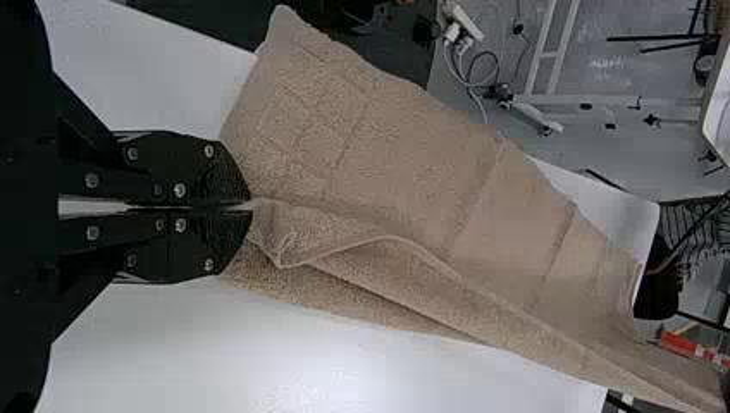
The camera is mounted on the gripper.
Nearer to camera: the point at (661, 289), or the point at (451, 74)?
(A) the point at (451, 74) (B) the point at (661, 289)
A
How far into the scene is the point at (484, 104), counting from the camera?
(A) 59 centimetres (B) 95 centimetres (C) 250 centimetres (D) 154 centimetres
D
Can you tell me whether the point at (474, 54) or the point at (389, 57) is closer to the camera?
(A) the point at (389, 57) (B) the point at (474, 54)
A
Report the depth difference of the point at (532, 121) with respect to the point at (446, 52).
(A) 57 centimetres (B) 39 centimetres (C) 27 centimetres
B
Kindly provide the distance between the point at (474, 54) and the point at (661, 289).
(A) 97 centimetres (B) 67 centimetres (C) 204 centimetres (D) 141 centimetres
D
